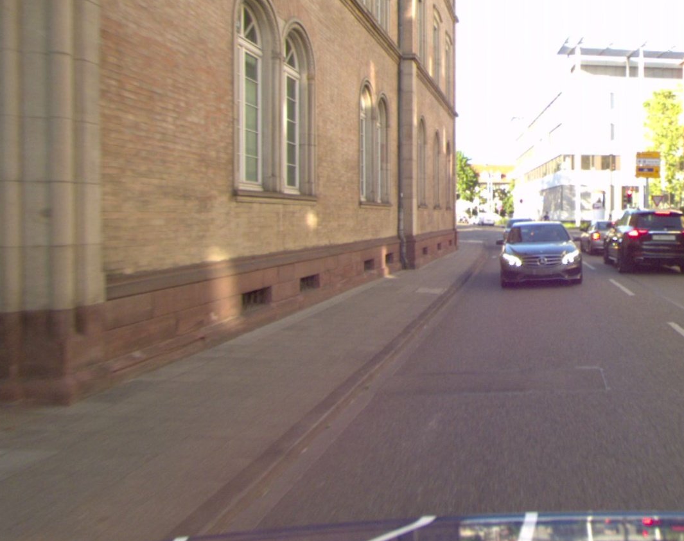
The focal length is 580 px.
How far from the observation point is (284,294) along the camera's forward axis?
370 inches

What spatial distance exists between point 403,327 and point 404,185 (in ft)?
26.8

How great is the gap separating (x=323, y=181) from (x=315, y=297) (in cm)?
207

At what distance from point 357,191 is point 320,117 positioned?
2501 millimetres

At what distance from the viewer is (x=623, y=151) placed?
63.3 m

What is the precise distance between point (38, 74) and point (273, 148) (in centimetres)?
403

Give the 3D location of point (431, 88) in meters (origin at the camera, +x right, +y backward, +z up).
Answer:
(2.96, -19.02, 5.96)

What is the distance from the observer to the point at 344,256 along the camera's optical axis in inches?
466

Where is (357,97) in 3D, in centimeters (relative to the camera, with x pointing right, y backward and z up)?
(40, -1269, 367)

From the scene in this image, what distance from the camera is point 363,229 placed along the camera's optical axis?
13286 millimetres

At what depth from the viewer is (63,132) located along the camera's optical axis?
215 inches

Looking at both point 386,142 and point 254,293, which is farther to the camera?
point 386,142

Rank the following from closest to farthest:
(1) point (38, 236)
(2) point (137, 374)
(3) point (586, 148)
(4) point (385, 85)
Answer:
(1) point (38, 236) < (2) point (137, 374) < (4) point (385, 85) < (3) point (586, 148)

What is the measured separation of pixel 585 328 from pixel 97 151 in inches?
240

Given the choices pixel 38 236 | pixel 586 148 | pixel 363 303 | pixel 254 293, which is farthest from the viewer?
pixel 586 148

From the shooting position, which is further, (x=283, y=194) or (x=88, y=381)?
(x=283, y=194)

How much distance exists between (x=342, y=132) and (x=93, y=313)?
703 centimetres

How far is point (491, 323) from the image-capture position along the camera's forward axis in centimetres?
931

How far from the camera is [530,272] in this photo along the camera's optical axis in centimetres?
1190

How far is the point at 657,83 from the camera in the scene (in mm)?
61740

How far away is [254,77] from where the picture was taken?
894 centimetres

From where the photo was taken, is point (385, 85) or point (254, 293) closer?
point (254, 293)

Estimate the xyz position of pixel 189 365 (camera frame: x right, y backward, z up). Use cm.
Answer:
(-143, -704, -96)
